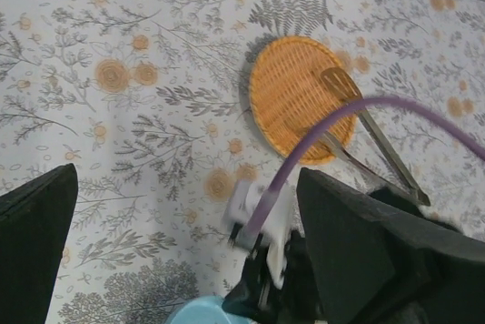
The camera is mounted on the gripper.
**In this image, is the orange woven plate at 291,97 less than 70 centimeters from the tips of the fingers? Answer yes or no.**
yes

